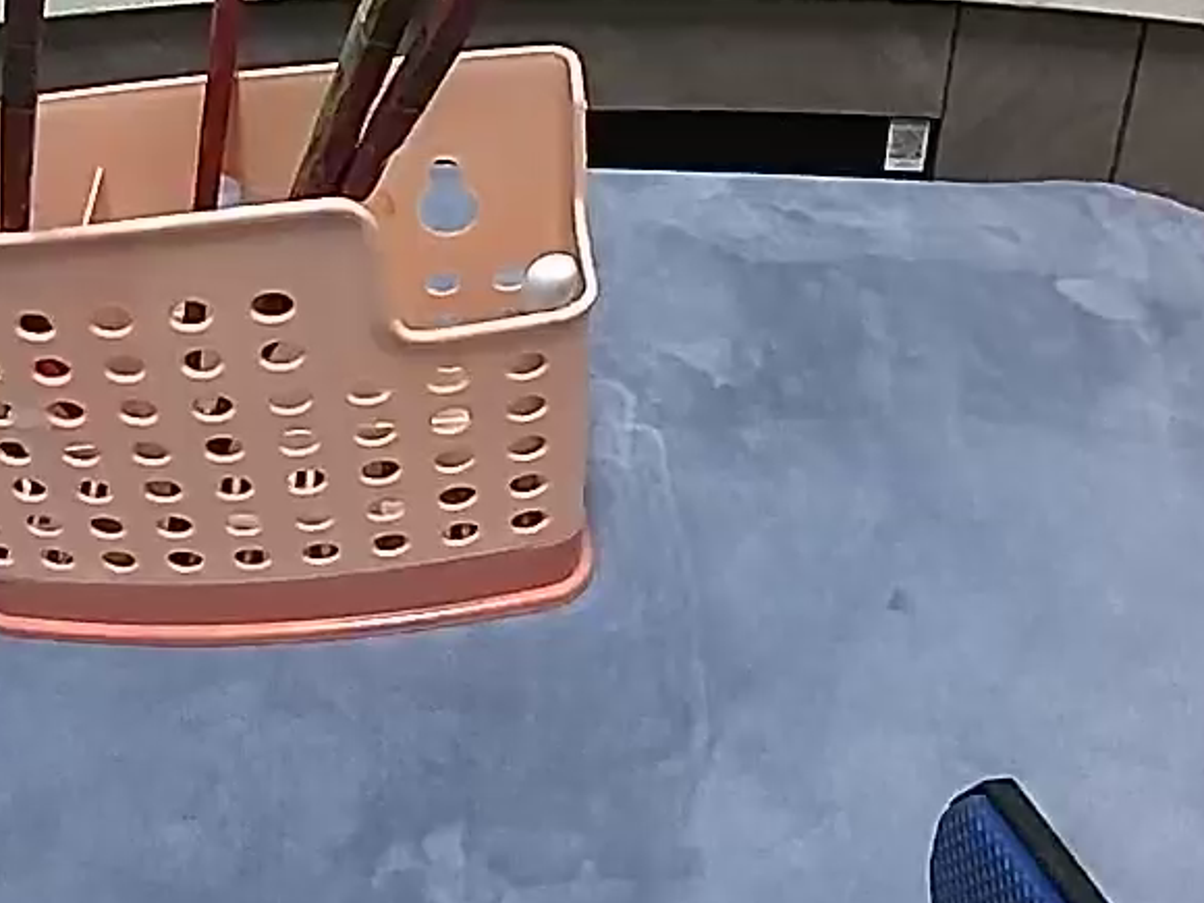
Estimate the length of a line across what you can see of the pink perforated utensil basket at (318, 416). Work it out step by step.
Physical span ≈ 15.9 cm
Edge pixels: (190, 76), (239, 639)
Span in pixels = √((239 − 190)² + (639 − 76)²) = 565 px
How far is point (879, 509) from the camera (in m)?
0.384
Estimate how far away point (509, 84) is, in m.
0.315
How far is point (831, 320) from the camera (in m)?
0.451
